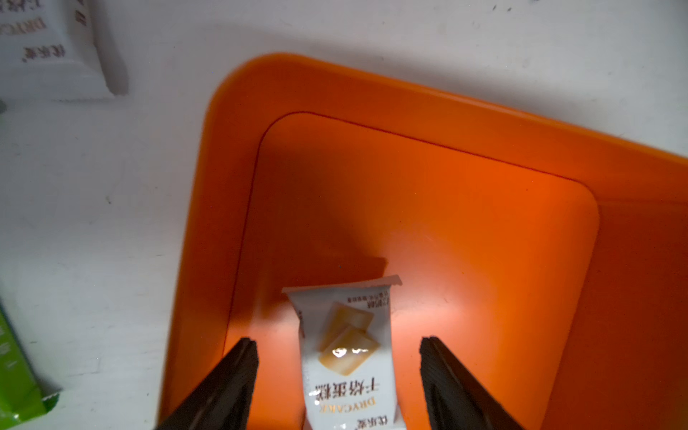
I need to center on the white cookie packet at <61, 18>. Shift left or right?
Left, no doubt.
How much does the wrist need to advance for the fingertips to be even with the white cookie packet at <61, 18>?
It's 5.6 centimetres.
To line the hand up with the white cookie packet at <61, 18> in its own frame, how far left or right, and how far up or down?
Shift 11.2 centimetres to the left and 10.9 centimetres up.
